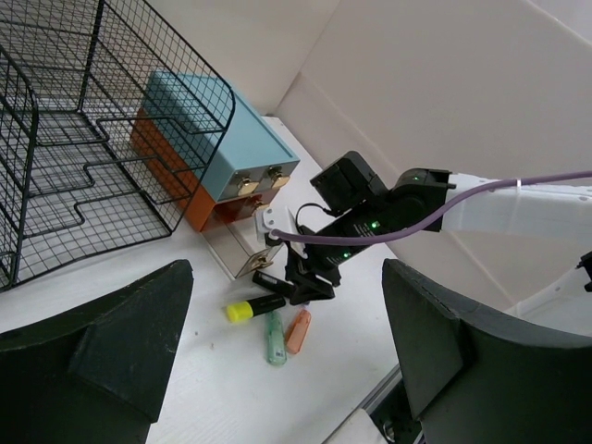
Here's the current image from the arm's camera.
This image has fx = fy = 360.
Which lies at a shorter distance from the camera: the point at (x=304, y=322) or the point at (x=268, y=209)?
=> point at (x=268, y=209)
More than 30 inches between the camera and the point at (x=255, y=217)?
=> No.
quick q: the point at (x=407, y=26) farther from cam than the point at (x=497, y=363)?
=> Yes.
